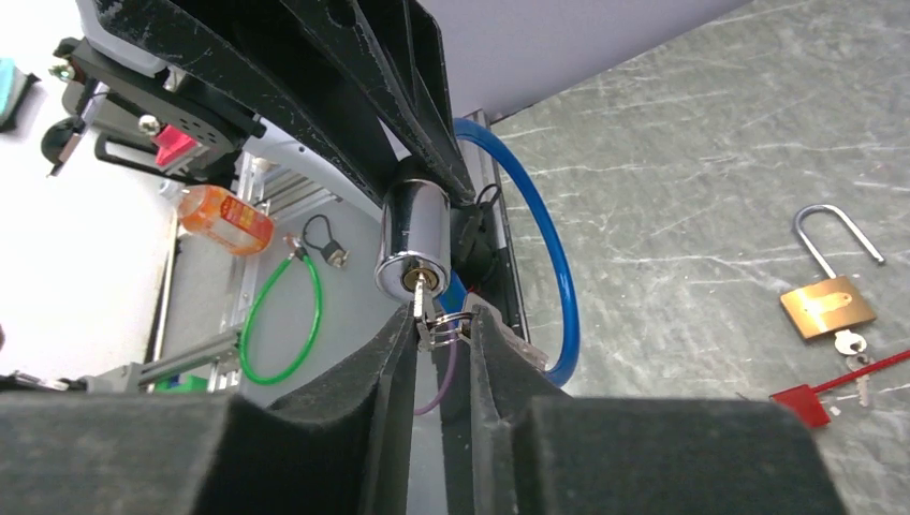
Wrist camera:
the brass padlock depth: 0.417m
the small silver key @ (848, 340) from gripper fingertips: 0.433m
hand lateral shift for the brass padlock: right by 0.333m
